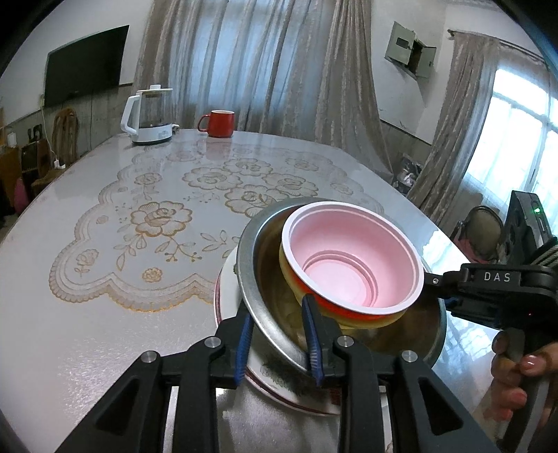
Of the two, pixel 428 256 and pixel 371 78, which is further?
pixel 371 78

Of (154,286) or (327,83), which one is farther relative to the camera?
(327,83)

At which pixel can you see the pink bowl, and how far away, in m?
(352, 265), 0.192 m

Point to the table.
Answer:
[87,314]

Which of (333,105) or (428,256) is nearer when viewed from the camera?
(428,256)

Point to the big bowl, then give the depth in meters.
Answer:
(251,279), 0.118 meters

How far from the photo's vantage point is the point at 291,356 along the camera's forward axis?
0.285 ft

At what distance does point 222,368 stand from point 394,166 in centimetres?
287.9

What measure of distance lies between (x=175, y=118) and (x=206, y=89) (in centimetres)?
35.6

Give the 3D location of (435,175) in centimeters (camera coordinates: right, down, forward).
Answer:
(172.2, -60.6, 186.5)

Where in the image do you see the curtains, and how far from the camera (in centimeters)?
[279,63], 140.7 centimeters

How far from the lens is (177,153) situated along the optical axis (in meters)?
0.475

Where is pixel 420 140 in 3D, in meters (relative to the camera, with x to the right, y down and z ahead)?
(1.836, -1.162, 2.191)

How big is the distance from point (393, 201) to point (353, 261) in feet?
1.373

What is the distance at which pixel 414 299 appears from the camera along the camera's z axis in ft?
0.380

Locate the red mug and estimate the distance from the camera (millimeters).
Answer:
[218,124], 620 millimeters

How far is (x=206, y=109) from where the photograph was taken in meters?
1.522

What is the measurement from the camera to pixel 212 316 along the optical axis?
0.168 meters

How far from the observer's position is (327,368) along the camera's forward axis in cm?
6.2

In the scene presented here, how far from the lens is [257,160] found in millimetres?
518

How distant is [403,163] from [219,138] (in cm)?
244.6

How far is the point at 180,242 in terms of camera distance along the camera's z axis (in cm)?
23.2
